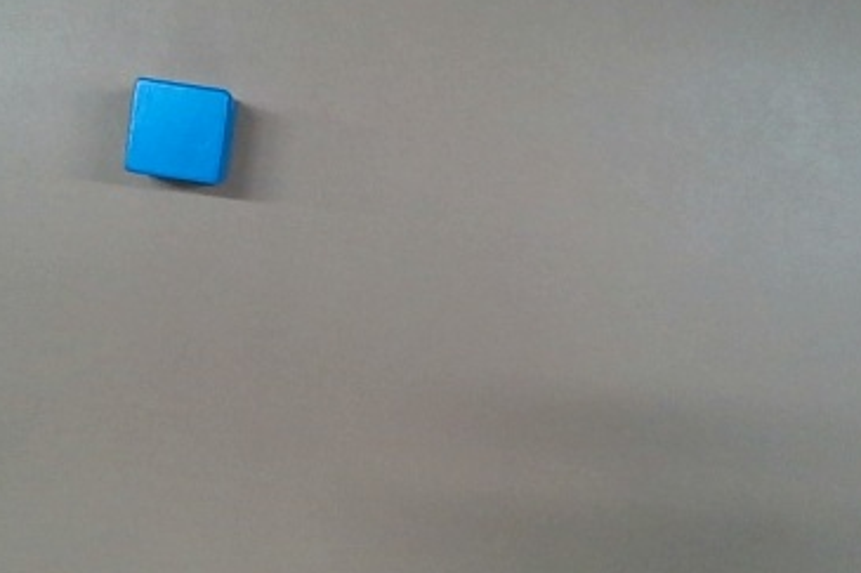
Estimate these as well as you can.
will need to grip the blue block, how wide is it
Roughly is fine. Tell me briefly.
The width across the blue block works out to 5 cm.

